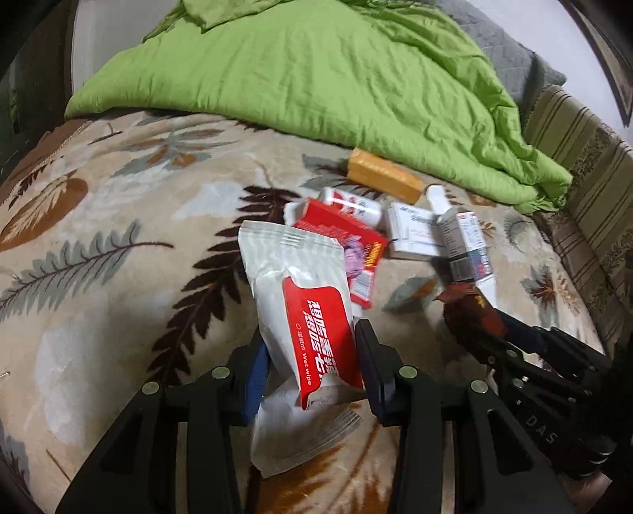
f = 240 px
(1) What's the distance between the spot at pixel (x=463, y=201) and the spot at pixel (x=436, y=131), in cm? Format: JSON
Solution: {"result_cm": 16.0}
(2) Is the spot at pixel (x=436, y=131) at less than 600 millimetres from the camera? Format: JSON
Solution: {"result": true}
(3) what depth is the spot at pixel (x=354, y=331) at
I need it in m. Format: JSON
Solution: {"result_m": 0.117}
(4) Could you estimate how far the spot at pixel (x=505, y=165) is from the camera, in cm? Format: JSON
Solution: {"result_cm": 42.6}
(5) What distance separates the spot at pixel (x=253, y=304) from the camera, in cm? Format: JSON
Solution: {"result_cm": 15.5}
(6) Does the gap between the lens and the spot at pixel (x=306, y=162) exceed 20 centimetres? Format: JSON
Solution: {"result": true}
